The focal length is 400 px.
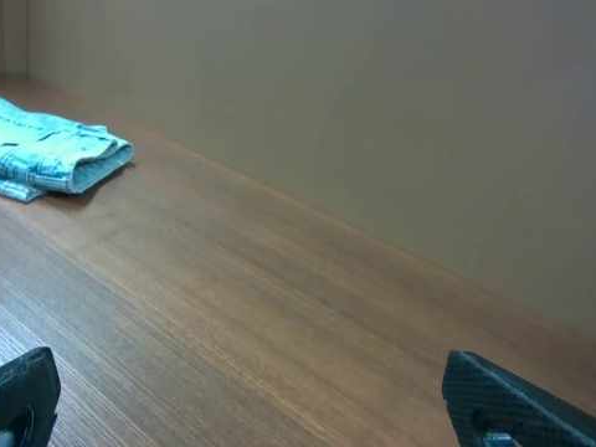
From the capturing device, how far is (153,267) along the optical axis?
41.3 centimetres

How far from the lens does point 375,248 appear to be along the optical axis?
0.611 meters

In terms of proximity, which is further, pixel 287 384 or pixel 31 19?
pixel 31 19

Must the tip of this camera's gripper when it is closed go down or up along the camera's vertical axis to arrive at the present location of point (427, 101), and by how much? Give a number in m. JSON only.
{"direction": "up", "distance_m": 0.198}

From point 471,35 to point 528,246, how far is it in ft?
0.920

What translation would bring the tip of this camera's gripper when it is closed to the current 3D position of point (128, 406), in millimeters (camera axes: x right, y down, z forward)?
(-109, 94, 176)

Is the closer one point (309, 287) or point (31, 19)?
point (309, 287)

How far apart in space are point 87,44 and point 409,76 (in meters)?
0.647

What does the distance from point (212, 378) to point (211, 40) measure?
0.558 metres

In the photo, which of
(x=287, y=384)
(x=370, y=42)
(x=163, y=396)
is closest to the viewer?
(x=163, y=396)

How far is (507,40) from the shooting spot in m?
0.496

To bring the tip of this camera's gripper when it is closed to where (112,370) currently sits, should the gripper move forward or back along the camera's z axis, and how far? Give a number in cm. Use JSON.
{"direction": "forward", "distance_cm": 19.6}

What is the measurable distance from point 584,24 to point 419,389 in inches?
16.81

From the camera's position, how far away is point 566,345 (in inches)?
20.83

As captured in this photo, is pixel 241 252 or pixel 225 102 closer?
pixel 241 252

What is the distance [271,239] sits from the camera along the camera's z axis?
1.786ft

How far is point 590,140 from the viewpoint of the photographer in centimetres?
49.5

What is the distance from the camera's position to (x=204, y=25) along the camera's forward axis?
0.659 metres

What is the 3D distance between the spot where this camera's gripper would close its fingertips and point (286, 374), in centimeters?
26.7

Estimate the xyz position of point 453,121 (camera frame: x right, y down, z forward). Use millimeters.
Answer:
(203, -135, 548)

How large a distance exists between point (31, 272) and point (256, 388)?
231 mm

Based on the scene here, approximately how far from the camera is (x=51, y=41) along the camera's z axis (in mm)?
826

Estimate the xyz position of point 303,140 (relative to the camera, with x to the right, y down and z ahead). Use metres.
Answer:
(0.007, -0.132, 0.648)

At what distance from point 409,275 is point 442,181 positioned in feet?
0.451

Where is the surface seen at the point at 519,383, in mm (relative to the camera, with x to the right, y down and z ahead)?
(42, 30, 80)

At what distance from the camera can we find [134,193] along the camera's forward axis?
0.544 metres

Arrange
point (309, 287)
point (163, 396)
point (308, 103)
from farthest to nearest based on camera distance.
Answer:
point (308, 103), point (309, 287), point (163, 396)
